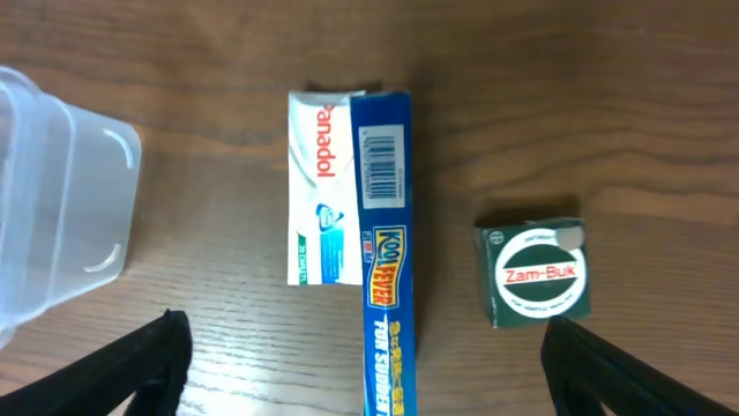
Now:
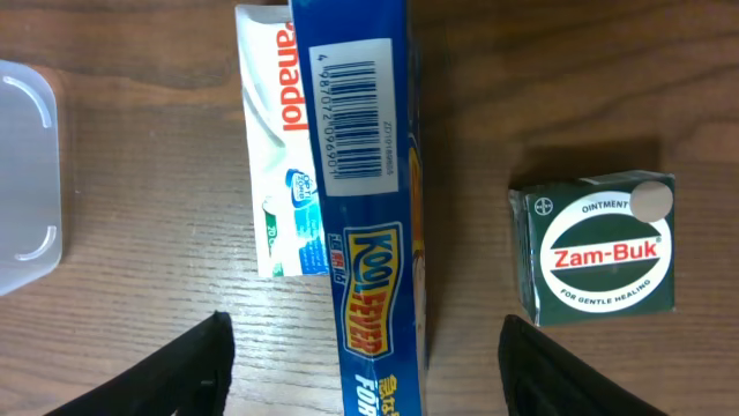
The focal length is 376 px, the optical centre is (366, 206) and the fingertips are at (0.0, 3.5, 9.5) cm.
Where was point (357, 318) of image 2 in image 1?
[378, 282]
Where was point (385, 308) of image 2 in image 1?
[395, 276]
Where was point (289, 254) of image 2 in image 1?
[313, 267]
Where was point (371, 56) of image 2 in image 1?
[392, 133]
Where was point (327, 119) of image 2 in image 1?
[366, 165]
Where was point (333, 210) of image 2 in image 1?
[366, 217]
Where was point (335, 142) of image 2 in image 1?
[370, 178]
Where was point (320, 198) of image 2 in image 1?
[359, 210]
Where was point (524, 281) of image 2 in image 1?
[485, 295]
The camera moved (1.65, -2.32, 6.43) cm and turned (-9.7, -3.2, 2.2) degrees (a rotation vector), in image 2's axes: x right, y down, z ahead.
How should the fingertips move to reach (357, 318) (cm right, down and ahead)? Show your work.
In image 1: (378, 282)
Lens distortion: small
With the camera's turn undone = (378, 282) rotated by (9.7, 3.2, -2.2) degrees = (400, 217)
Parallax in y = 217 - 318 = -101 px
Pixels from centre = 217 - 206 = 11 px
Depth = (focal length * move down - pixels from centre * move ahead) / parallax = (376 * (-2.32) - 11 * 6.43) / (-101) = (-872.32 - 70.73) / (-101) = -943.05 / (-101) = 9.3 cm
Right of the camera = (x - centre x) * depth / focal length = (357 - 366) * 9.3 / 376 = -0.2 cm
Down from the camera = (y - centre y) * depth / focal length = (318 - 206) * 9.3 / 376 = 2.8 cm
From the fingertips = (right, down, depth) - fingertips = (-0.2, 2.8, 9.3) - (0.0, 3.5, 9.5) = (-0.2, -0.7, -0.2) cm
Between the fingers? yes
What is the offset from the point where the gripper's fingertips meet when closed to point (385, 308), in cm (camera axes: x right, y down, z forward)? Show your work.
In image 1: (395, 276)
Lens distortion: small
With the camera's turn undone = (395, 276) rotated by (9.7, 3.2, -2.2) degrees = (417, 210)
Parallax in y = 210 - 308 = -98 px
Pixels from centre = 210 - 206 = 4 px
Depth = (focal length * move down - pixels from centre * move ahead) / parallax = (376 * (-2.32) - 4 * 6.43) / (-98) = (-872.32 - 25.72) / (-98) = -898.04 / (-98) = 9.2 cm
Right of the camera = (x - centre x) * depth / focal length = (385 - 366) * 9.2 / 376 = 0.5 cm
Down from the camera = (y - centre y) * depth / focal length = (308 - 206) * 9.2 / 376 = 2.5 cm
From the fingertips = (right, down, depth) - fingertips = (0.5, 2.5, 9.2) - (0.0, 3.5, 9.5) = (0.5, -1.0, -0.3) cm
Between the fingers? maybe
